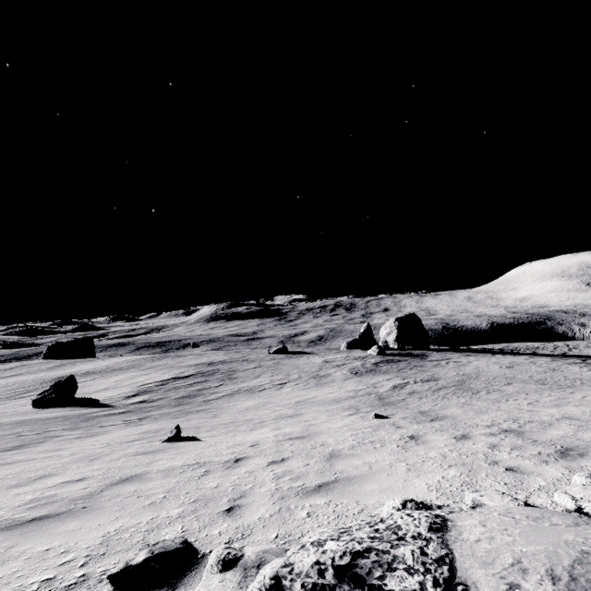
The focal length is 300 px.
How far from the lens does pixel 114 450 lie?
28.9 feet

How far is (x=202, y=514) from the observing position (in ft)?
12.9

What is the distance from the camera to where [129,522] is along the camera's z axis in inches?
154

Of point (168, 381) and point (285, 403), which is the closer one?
point (285, 403)

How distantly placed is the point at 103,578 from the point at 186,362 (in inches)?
1704

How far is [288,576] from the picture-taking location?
2.22 metres

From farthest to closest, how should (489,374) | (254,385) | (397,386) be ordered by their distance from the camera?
1. (254,385)
2. (489,374)
3. (397,386)

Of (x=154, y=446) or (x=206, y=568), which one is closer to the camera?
(x=206, y=568)

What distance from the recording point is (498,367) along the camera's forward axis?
71.8 feet

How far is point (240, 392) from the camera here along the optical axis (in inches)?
842

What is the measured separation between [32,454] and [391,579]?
11662 mm

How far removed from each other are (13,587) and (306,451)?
5151 mm

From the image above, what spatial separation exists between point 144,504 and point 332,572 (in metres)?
3.70

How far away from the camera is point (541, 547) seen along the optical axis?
78.5 inches

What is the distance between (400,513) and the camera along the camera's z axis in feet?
9.04

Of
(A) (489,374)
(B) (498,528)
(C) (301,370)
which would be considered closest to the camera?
(B) (498,528)

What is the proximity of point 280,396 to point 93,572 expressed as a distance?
52.8ft

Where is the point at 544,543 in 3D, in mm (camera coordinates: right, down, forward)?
(1701, 1695, 2020)

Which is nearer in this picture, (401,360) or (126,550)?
(126,550)

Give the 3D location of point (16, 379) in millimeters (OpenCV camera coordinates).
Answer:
(-44548, 13328, 47125)

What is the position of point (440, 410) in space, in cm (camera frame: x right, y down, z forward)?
(518, 412, 1059)

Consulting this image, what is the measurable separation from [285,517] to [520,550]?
2478 millimetres

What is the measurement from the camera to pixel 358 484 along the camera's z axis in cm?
446
